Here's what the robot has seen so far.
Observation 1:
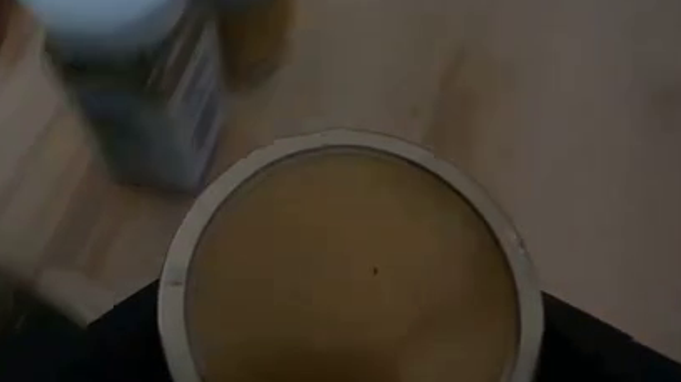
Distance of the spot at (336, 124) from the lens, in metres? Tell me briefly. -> 0.252 m.
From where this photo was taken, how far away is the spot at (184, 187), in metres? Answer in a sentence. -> The camera is 0.219 m from the spot at (184, 187).
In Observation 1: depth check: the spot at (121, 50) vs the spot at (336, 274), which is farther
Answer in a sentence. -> The farther one is the spot at (121, 50).
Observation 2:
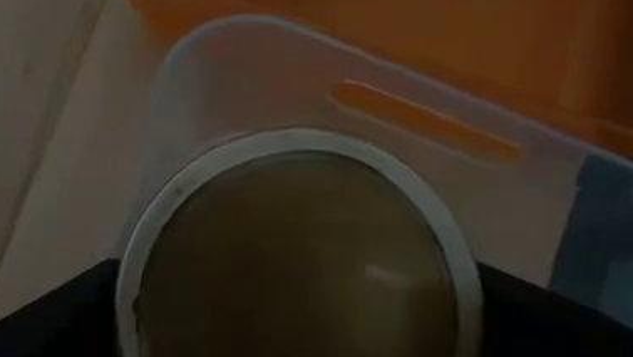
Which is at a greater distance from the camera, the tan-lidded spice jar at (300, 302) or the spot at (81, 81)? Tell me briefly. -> the spot at (81, 81)
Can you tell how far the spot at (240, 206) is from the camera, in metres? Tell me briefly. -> Roughly 0.088 m from the viewpoint.
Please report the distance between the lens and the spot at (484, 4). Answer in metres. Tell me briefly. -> 0.229 m.
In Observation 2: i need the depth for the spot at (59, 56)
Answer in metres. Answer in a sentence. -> It's roughly 0.194 m from the lens.
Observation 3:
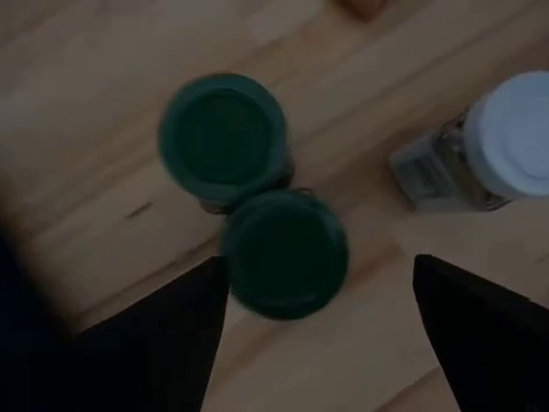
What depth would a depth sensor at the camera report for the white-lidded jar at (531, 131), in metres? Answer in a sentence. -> The camera is 0.126 m from the white-lidded jar at (531, 131).
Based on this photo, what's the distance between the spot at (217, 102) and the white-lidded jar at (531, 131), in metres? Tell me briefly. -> Best guess: 0.110 m.
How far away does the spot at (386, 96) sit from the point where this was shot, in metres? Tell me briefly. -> Maybe 0.236 m.
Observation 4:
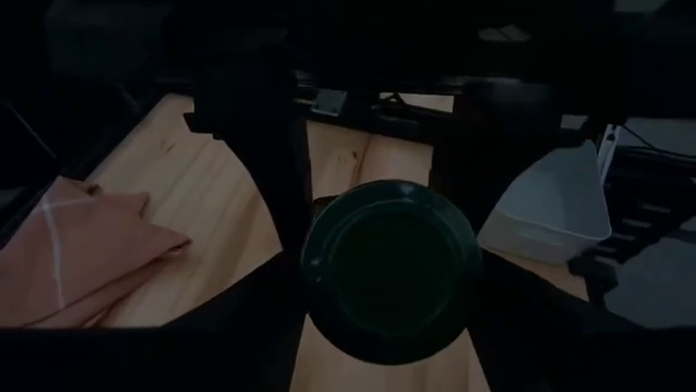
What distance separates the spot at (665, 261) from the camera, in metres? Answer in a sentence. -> That's 1.420 m.
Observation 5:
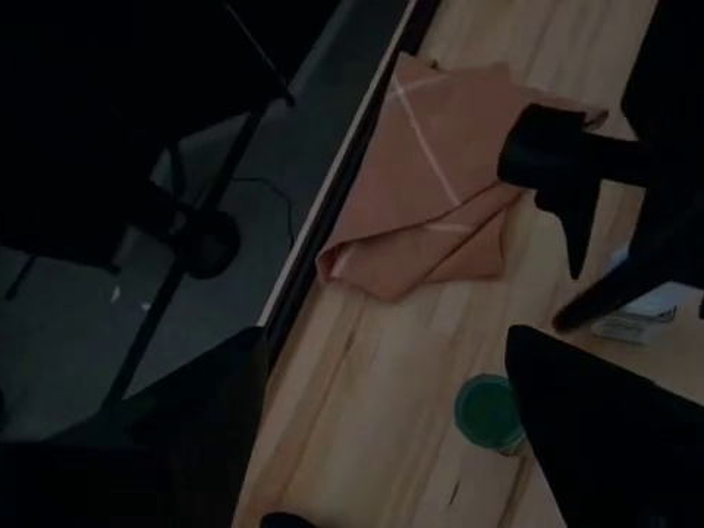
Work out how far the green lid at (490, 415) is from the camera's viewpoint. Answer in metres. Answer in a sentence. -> Its depth is about 0.290 m.
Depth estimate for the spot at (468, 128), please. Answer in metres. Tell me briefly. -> Approximately 0.463 m.
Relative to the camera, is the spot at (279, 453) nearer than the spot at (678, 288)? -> no
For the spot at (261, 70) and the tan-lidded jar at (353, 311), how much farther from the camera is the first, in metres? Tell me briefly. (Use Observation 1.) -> Close to 0.168 m.
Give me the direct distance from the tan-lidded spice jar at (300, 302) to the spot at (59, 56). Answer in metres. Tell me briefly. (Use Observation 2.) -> Around 0.158 m, point to point.
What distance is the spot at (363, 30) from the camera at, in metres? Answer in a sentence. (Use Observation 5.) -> The spot at (363, 30) sits about 1.774 m away.
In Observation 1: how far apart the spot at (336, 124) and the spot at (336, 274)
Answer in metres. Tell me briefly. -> Around 0.173 m.
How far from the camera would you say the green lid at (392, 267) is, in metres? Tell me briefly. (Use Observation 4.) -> 0.085 m from the camera.
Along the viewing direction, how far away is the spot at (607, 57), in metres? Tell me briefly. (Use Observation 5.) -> Approximately 0.459 m.
